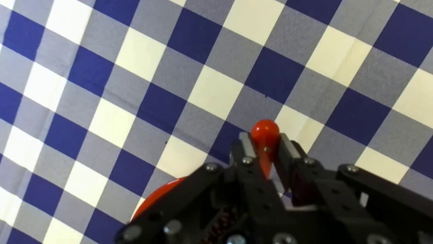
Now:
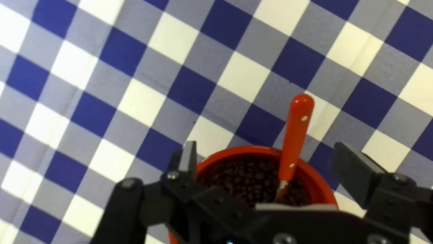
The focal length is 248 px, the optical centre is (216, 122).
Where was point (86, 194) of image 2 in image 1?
[63, 217]
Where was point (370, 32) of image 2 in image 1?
[355, 36]
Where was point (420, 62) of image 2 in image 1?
[418, 68]
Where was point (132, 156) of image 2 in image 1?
[105, 179]
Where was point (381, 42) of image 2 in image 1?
[369, 46]
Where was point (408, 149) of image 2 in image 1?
[406, 168]
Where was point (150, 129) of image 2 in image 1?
[121, 151]
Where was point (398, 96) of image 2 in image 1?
[392, 108]
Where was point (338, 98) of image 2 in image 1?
[320, 112]
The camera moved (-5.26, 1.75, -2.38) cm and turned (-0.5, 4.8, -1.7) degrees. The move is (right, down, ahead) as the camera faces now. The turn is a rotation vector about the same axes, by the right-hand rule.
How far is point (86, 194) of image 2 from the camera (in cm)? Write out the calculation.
Match in image 1: (63, 217)
Lens distortion: small
Without the rotation = (63, 217) rotated by (0.5, -4.8, 1.7) degrees = (30, 215)
Shift in x = 30 - 86 = -56 px
Pixels from centre = 30 - 216 = -186 px
Depth = (focal length * move right - pixels from centre * move ahead) / shift = (248 * (-5.26) - (-186) * (-2.38)) / (-56) = (-1304.48 - 442.68) / (-56) = -1747.16 / (-56) = 31.2 cm
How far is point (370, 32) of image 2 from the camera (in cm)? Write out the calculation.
Match in image 1: (355, 36)
Lens distortion: small
Without the rotation = (355, 36) rotated by (0.5, -4.8, 1.7) degrees = (332, 41)
Shift in x = 332 - 370 = -38 px
Pixels from centre = 332 - 216 = 116 px
Depth = (focal length * move right - pixels from centre * move ahead) / shift = (248 * (-5.26) - 116 * (-2.38)) / (-38) = (-1304.48 - (-276.08)) / (-38) = -1028.4 / (-38) = 27.1 cm
